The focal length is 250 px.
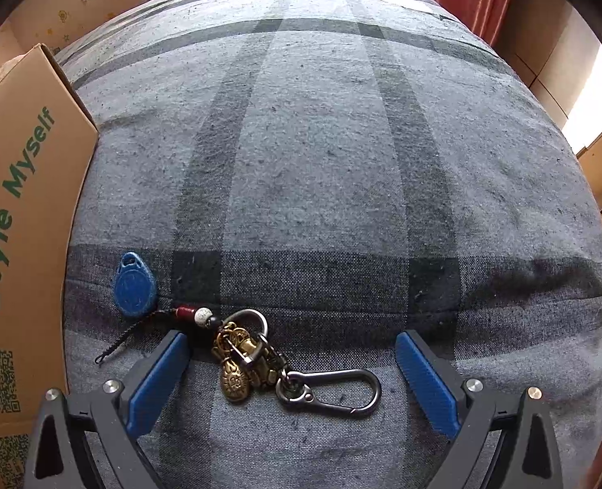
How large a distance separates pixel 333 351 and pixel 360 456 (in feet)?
0.163

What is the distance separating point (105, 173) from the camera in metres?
0.126

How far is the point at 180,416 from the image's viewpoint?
8.0 cm

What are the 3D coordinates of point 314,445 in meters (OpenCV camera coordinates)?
(0.006, 0.080, 0.077)

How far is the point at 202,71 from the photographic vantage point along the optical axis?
0.164 m

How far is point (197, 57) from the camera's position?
6.97 inches

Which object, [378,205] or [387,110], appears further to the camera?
[387,110]

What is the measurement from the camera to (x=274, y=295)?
0.099m

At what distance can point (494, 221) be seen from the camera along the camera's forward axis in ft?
0.359

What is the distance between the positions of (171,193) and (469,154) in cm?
17.9

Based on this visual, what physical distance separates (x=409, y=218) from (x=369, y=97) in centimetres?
9.3

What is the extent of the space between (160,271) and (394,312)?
10.5cm

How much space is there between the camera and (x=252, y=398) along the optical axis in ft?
0.282

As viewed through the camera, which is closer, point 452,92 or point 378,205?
point 378,205

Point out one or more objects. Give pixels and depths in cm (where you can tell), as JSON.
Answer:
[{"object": "brown cardboard box", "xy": [18, 239]}, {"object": "grey plaid bedcover", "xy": [319, 182], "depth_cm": 11.7}, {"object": "brass-and-steel keychain", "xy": [266, 365], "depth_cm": 8.9}]

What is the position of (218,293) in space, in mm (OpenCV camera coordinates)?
(-34, 20, 100)

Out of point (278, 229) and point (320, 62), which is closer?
point (278, 229)

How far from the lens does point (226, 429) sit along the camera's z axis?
7.9cm
